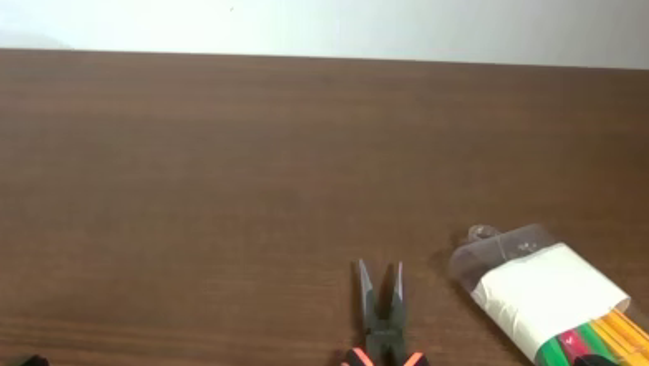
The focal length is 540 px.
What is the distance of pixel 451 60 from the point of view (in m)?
0.623

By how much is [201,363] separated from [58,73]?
1.328 ft

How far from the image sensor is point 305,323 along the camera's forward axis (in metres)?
0.306

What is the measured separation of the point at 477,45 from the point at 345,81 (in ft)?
0.547

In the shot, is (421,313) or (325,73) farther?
(325,73)

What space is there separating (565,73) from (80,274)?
54.1 centimetres

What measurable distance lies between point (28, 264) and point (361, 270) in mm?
209

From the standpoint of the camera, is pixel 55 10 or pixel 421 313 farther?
pixel 55 10

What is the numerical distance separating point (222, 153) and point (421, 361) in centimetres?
24.6

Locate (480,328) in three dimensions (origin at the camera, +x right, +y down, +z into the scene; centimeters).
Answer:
(8.9, 8.3, 31.0)

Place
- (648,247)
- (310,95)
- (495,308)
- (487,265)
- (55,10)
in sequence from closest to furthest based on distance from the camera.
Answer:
(495,308)
(487,265)
(648,247)
(310,95)
(55,10)

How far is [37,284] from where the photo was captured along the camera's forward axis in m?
0.318

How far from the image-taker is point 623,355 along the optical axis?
277 millimetres

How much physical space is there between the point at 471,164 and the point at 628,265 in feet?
0.455

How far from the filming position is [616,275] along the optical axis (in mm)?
351

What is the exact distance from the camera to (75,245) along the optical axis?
34.6cm

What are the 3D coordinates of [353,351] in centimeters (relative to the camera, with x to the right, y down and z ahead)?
(1.4, 8.5, 27.2)

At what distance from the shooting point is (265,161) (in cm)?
43.8

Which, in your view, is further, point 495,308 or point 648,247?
point 648,247

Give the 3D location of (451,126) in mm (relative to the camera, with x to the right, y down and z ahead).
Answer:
(116, -52, 501)

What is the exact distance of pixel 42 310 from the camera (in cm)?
30.2

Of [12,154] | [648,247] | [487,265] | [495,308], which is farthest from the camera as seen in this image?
[12,154]

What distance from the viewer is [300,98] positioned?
0.533 metres
